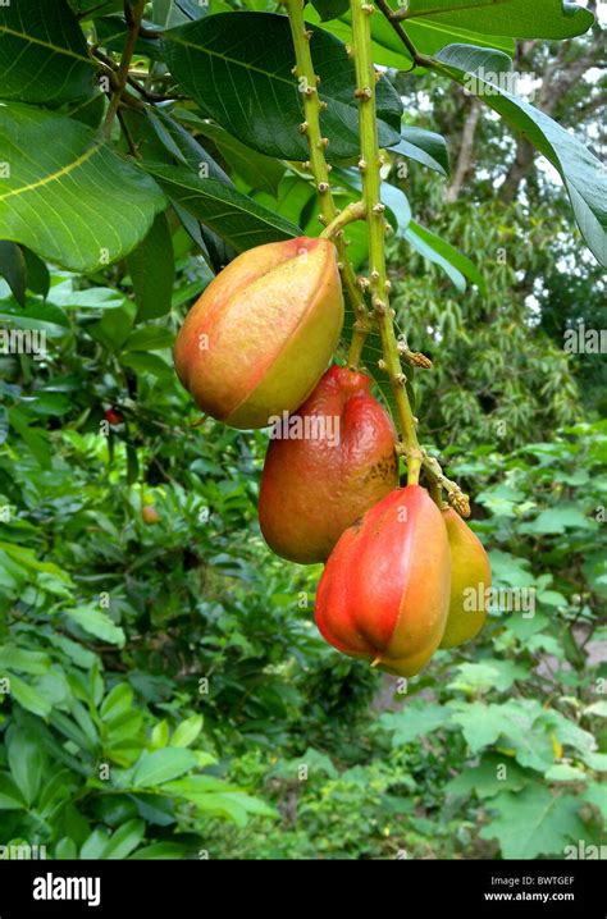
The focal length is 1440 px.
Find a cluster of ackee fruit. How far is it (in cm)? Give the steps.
Location: (332, 460)
Endpoints: (232, 264), (428, 659)
Span in the image = √((428 - 232)² + (659 - 264)²) = 441 px
True span ≈ 16.7 cm
Depth = focal length × true span / span in the image = 1440 × 16.7 / 441 = 54.5 cm
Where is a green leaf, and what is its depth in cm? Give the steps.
Location: (273, 85)
Endpoints: (163, 39), (398, 136)
Span in the image = √((398 - 163)² + (136 - 39)²) = 254 px
True span ≈ 11.7 cm
Depth = focal length × true span / span in the image = 1440 × 11.7 / 254 = 66.3 cm
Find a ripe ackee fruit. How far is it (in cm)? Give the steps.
Location: (325, 467)
Endpoints: (284, 557), (366, 378)
Span in the image = √((366 - 284)² + (557 - 378)²) = 197 px
True span ≈ 7.7 cm
Depth = focal length × true span / span in the image = 1440 × 7.7 / 197 = 56.3 cm
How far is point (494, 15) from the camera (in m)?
0.683
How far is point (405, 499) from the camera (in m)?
0.537
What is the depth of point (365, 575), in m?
0.528
